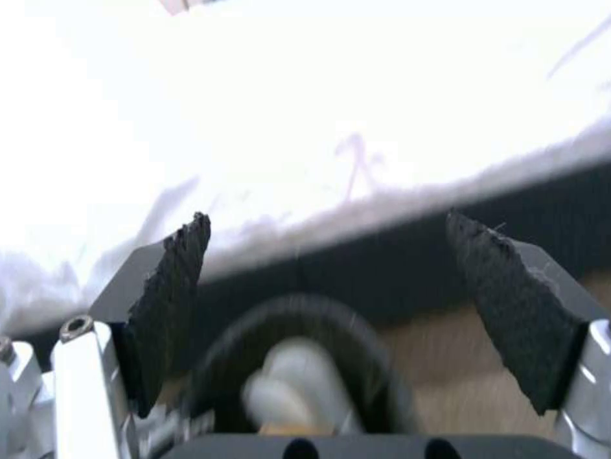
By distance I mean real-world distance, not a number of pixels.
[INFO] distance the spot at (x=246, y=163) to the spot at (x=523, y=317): 310 mm
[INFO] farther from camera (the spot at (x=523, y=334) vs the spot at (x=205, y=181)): the spot at (x=205, y=181)
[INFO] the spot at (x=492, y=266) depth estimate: 104 mm
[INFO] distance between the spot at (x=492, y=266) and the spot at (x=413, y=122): 268 mm
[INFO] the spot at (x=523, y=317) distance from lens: 93 mm
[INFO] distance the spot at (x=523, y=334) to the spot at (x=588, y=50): 333 mm
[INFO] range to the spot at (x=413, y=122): 347 mm
